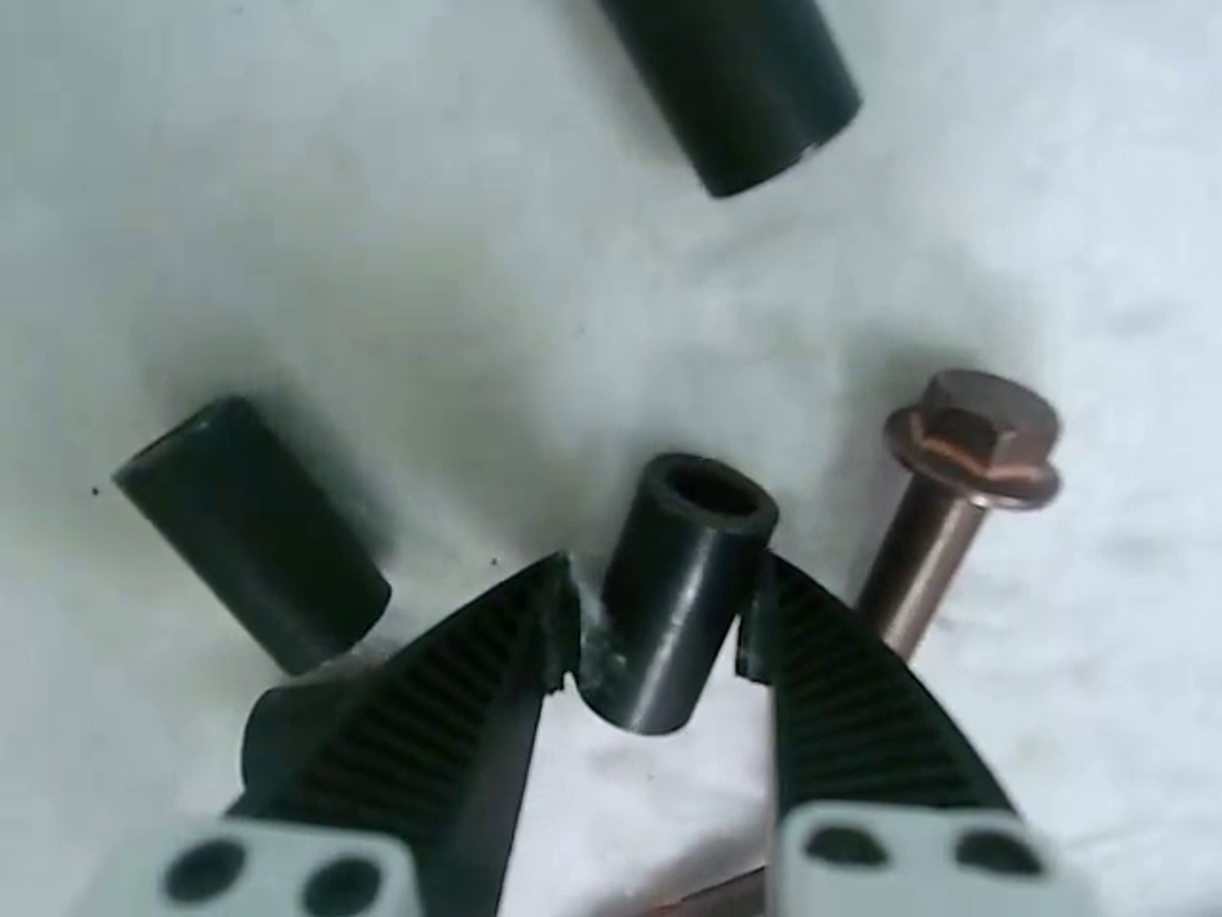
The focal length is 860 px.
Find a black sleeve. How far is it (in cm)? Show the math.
Location: (684, 574)
Edges: (613, 725), (727, 464)
Size in the image = √((727 − 613)² + (725 − 464)²) = 285 px
Actual size ≈ 4.1 cm
Depth = focal length × actual size / size in the image = 860 × 4.1 / 285 = 12.4 cm
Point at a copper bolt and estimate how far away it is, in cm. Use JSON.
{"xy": [955, 480], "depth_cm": 11.1}
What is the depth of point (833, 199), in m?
0.108
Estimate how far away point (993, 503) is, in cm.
11.0
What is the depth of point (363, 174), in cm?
10.7
